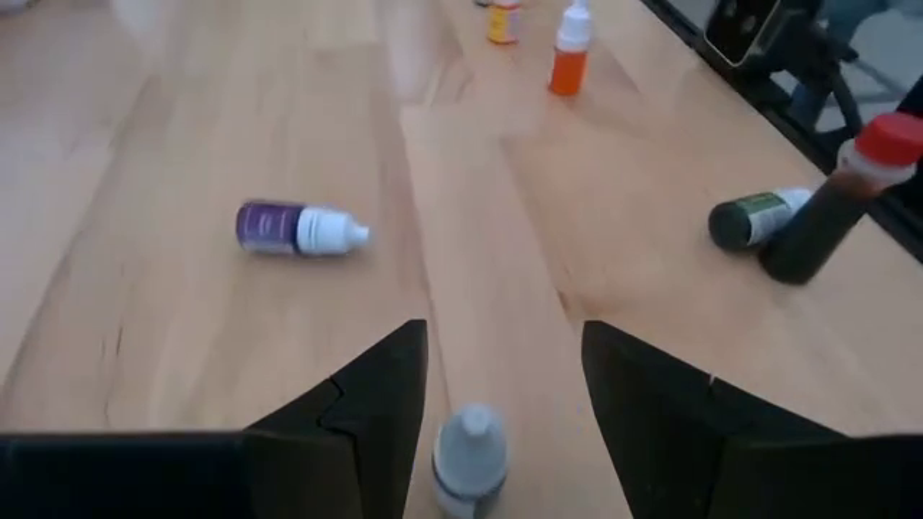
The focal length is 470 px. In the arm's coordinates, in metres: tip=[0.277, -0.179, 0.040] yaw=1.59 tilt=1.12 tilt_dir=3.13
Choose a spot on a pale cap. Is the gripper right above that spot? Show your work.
Pale cap: pixel (469, 453)
Where the gripper would land: (489, 437)
Error right in the picture ≈ -0.008 m
Error up in the picture ≈ -0.021 m
Picture right, in the arm's axes = (cos(yaw), sin(yaw)) = (cos(1.59), sin(1.59)) = (-0.019, 1.000)
Picture up, in the arm's axes = (-sin(yaw), cos(yaw)) = (-1.000, -0.019)
Move = error right * picture right + error up * picture up = -0.008 * (-0.019, 1.000) + (-0.021) * (-1.000, -0.019) = (0.021, -0.008) m
Goal = tip + move = (0.277, -0.179) + (0.021, -0.008) = (0.298, -0.187) m
Length of the move = sqrt(0.021^2 + (-0.008)^2) = 0.022 m
Lined up (within 0.02 m)? 0.022 >= 0.02, so no
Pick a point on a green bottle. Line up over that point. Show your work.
Green bottle: pixel (757, 218)
Where the gripper would land: (489, 437)
Error right in the picture ≈ 0.105 m
Error up in the picture ≈ 0.076 m
Picture right, in the arm's axes = (cos(yaw), sin(yaw)) = (cos(1.59), sin(1.59)) = (-0.019, 1.000)
Picture up, in the arm's axes = (-sin(yaw), cos(yaw)) = (-1.000, -0.019)
Move = error right * picture right + error up * picture up = 0.105 * (-0.019, 1.000) + 0.076 * (-1.000, -0.019) = (-0.078, 0.104) m
Goal = tip + move = (0.277, -0.179) + (-0.078, 0.104) = (0.199, -0.075) m
Length of the move = sqrt((-0.078)^2 + 0.104^2) = 0.130 m
Lined up already (within 0.02 m)? 0.130 >= 0.02, so no
